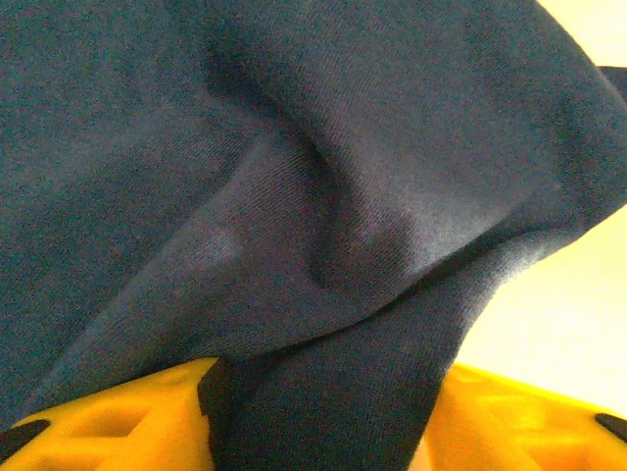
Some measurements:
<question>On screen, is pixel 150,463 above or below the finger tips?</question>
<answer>Below.</answer>
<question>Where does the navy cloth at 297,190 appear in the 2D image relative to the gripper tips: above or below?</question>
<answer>Above.</answer>
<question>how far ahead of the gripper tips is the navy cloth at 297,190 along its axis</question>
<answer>3cm.</answer>
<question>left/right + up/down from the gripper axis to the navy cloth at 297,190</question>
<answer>Left by 1cm, up by 4cm.</answer>
